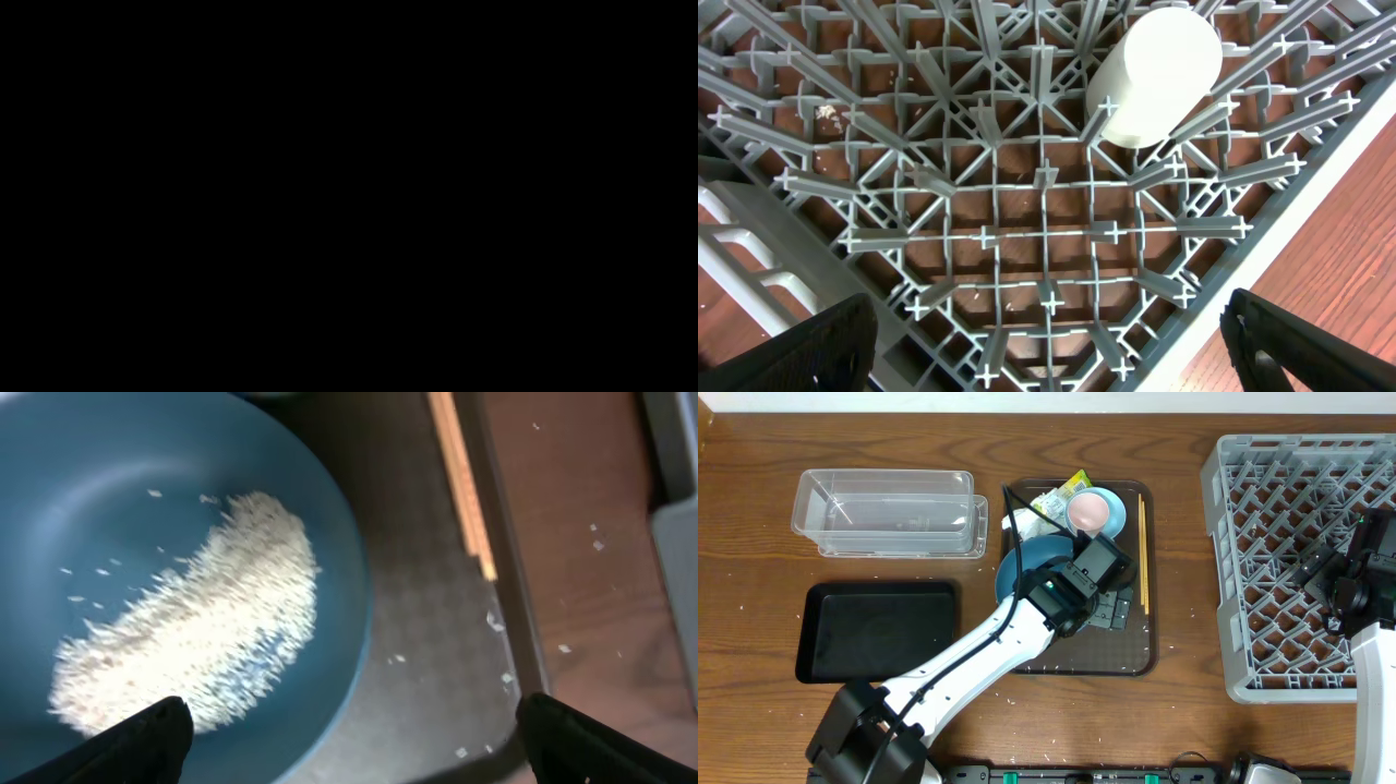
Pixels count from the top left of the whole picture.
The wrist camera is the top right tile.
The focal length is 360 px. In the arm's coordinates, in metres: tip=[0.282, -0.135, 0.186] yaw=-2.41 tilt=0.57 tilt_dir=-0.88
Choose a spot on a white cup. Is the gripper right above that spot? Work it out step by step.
White cup: at (1156, 76)
Going straight down, the gripper lands at: (1037, 272)
Gap right in the image ≈ 0.064 m
Gap up in the image ≈ 0.115 m
Image right, in the arm's axes = (cos(yaw), sin(yaw)) = (cos(-2.41), sin(-2.41)) = (-0.744, -0.668)
Image up, in the arm's axes = (-sin(yaw), cos(yaw)) = (0.668, -0.744)
Move = gap right × image right + gap up × image up = 0.064 × (-0.744, -0.668) + 0.115 × (0.668, -0.744) = (0.029, -0.128) m
Goal = tip + move = (0.282, -0.135) + (0.029, -0.128) = (0.311, -0.263) m
Distance to move = √(0.029² + (-0.128)²) = 0.131 m
Lined up (within 0.02 m)? 0.131 ≥ 0.02, so no
